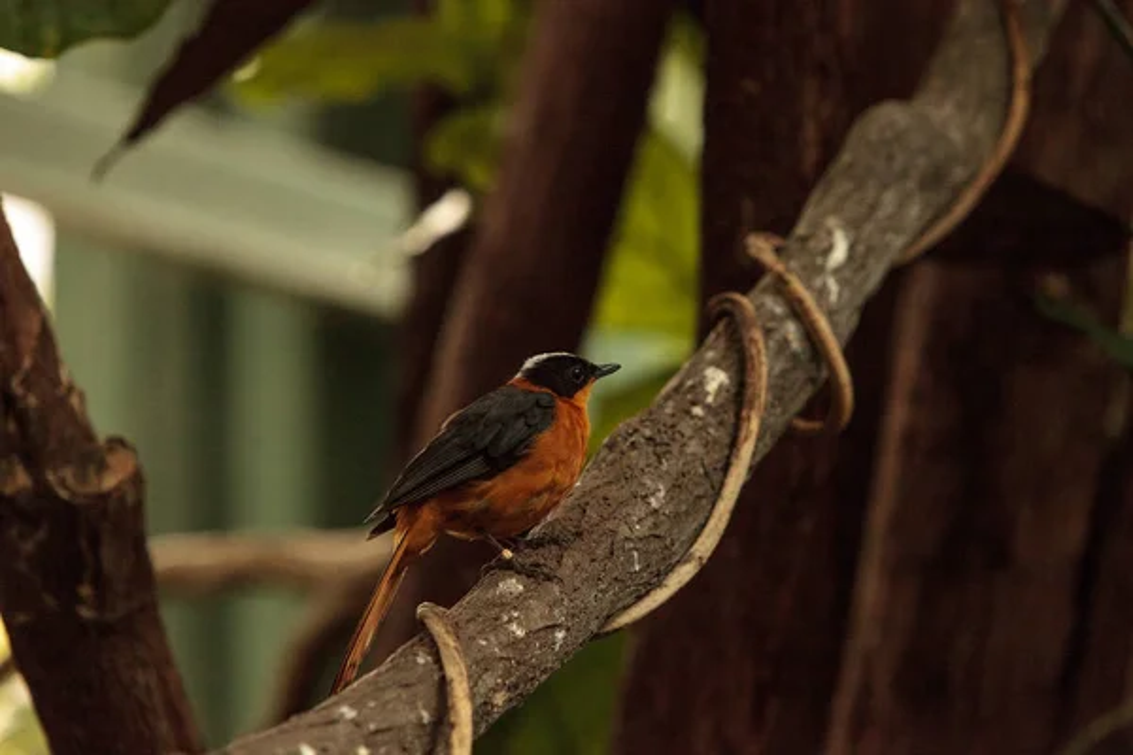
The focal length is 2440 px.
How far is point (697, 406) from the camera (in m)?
1.16
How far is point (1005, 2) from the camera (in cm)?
148.4
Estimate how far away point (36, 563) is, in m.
1.14
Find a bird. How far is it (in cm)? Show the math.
Pixel: (486, 476)
Edge pixels: (331, 691), (591, 363)
Size in pixels = √((591 - 331)² + (691 - 363)²) = 419 px
Physical size ≈ 17.7 cm
Distance from the camera = focal length · physical size / size in pixels = 2440 · 17.7 / 419 = 103.1 cm
